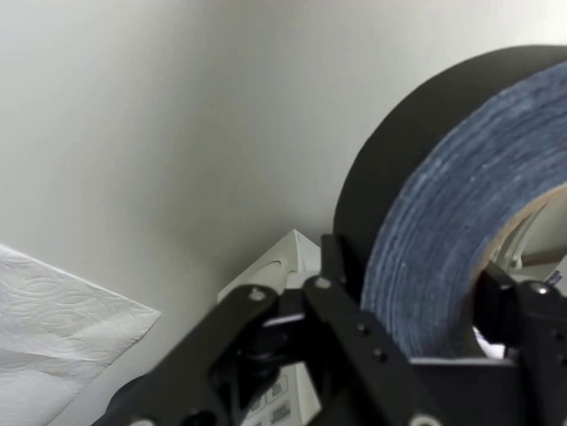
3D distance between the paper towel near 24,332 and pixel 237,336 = 37.9 cm
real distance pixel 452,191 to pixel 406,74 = 21.5 cm
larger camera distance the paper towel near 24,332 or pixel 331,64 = the paper towel near 24,332
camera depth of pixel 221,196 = 34.8 cm
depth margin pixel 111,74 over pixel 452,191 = 16.5 cm
